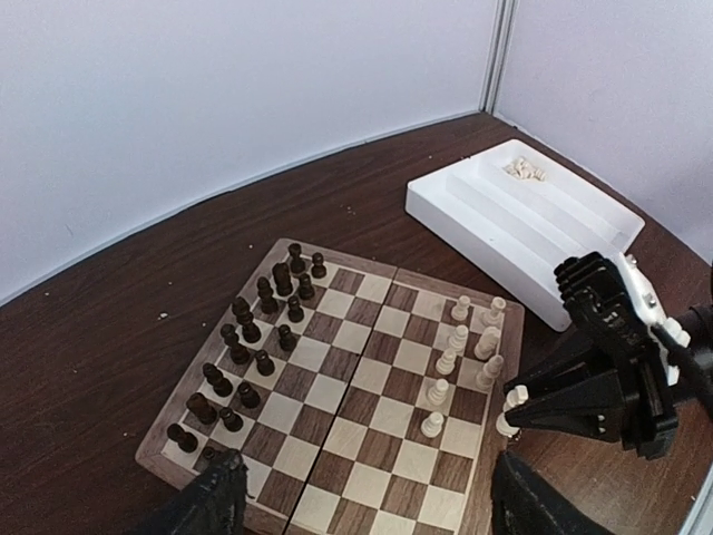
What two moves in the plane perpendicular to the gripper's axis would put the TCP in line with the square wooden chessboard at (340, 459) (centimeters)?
2.3 cm to the left, 15.1 cm down

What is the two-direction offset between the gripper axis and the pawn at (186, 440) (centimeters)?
14.6 cm to the left, 13.7 cm down

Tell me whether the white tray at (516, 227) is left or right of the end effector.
right

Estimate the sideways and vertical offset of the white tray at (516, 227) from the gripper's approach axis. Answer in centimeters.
19.3 cm to the right, 4.5 cm down

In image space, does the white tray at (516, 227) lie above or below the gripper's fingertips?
above

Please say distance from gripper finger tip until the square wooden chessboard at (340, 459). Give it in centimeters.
19.6 cm

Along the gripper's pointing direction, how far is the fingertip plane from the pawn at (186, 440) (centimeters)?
11.6 cm

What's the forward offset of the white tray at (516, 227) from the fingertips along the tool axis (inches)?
15.5 in

